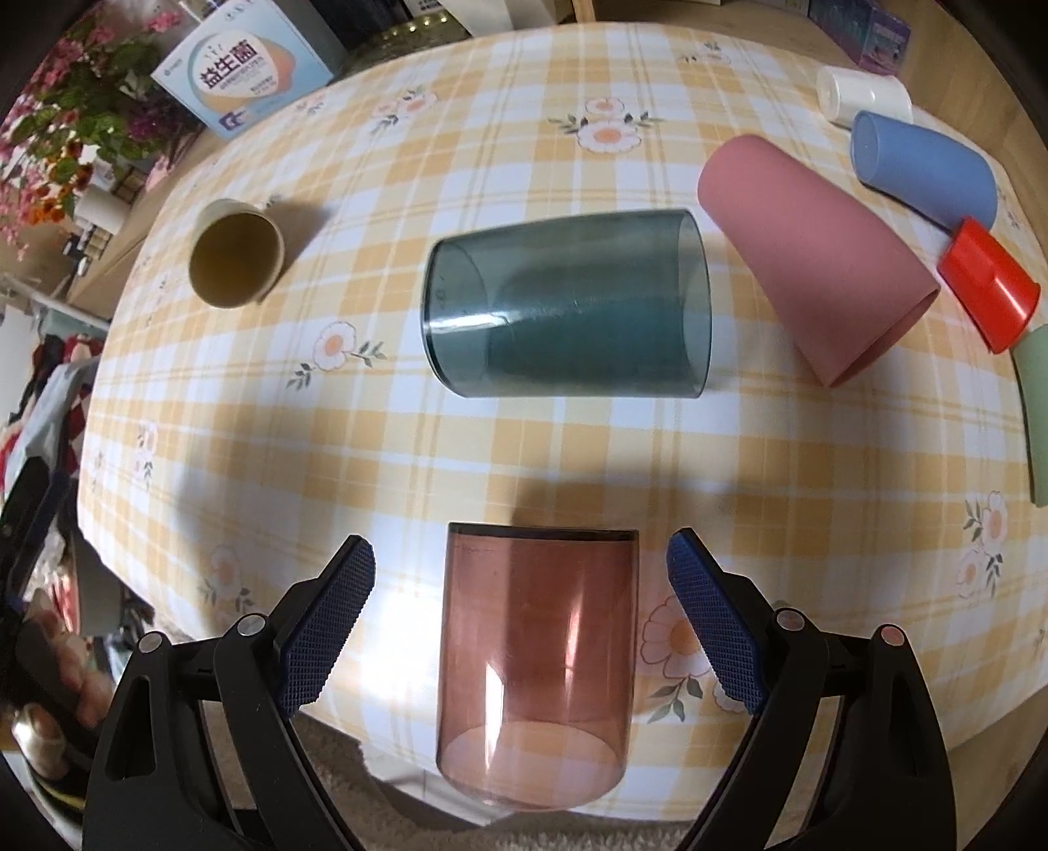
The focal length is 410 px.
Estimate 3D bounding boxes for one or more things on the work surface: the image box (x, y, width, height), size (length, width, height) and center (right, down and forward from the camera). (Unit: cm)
green cup: [422, 209, 289, 188]; [8.9, 5.1, 6.7]; [1.7, -3.5, 14.2] cm

